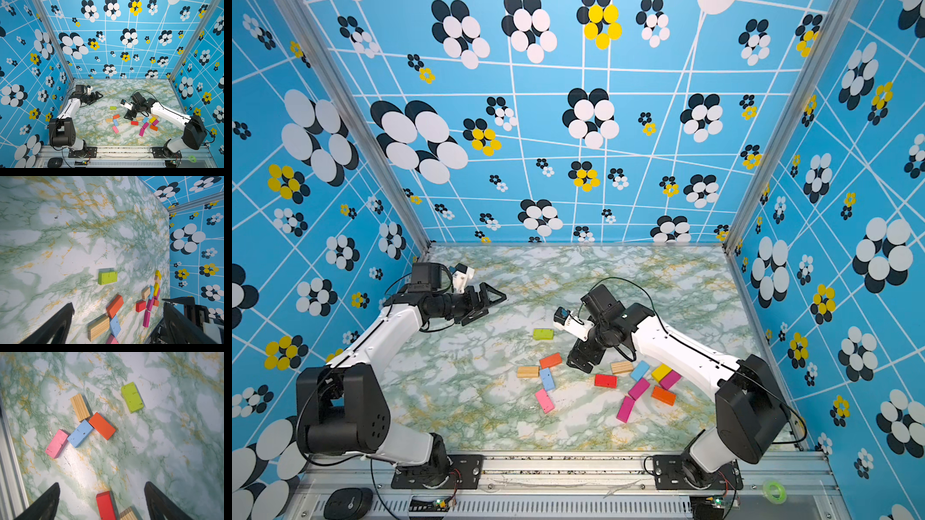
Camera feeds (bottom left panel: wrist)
Q: Ignoring left-right and up-down, how far ahead of the fingers along the gripper's pointing direction is the red block at pixel (105, 506)? (Unit: cm)
A: 4.9 cm or so.
Q: lateral/vertical alignment correction for the red block at pixel (105, 506)
(Unit: cm)
A: That's 1.1 cm right and 12.4 cm down.
